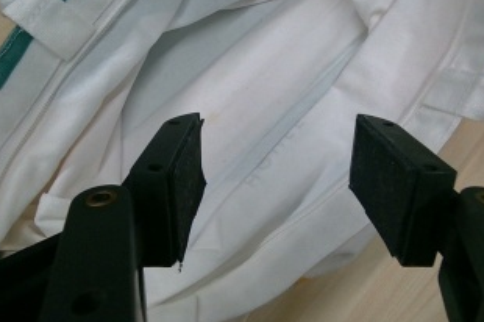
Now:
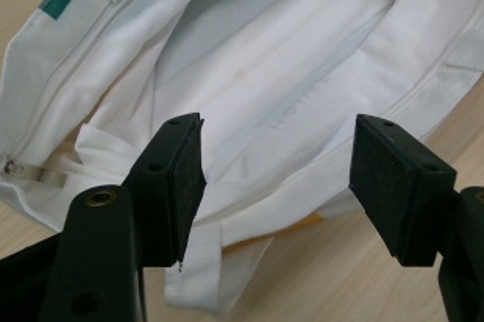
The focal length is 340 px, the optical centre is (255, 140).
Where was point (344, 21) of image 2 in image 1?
[317, 53]
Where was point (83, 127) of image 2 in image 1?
[43, 197]
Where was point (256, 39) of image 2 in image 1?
[227, 78]
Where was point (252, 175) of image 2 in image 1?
[227, 240]
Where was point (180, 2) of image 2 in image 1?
[140, 49]
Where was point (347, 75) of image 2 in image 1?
[323, 117]
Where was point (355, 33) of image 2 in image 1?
[329, 66]
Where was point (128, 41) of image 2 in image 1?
[86, 99]
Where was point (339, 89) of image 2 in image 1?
[315, 134]
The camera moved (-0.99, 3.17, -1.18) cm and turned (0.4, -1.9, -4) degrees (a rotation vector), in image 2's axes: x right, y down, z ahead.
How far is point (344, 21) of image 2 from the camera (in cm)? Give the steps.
Match in image 1: (317, 53)
Lens distortion: small
Corrected for the turn = (317, 53) rotated by (-0.4, 1.9, 4) degrees = (334, 60)
Disparity in y = 60 - 21 = 39 px
Pixels from centre = 60 - 140 = -80 px
Depth = (focal length * move down - pixels from centre * move ahead) / disparity = (340 * 3.17 - (-80) * (-1.18)) / 39 = (1077.8 - 94.4) / 39 = 983.4 / 39 = 25.2 cm
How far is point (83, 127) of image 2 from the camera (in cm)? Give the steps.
Match in image 1: (43, 197)
Lens distortion: small
Corrected for the turn = (43, 197) rotated by (-0.4, 1.9, 4) degrees = (55, 184)
Disparity in y = 184 - 127 = 57 px
Pixels from centre = 184 - 140 = 44 px
Depth = (focal length * move down - pixels from centre * move ahead) / disparity = (340 * 3.17 - 44 * (-1.18)) / 57 = (1077.8 - (-51.92)) / 57 = 1129.72 / 57 = 19.8 cm
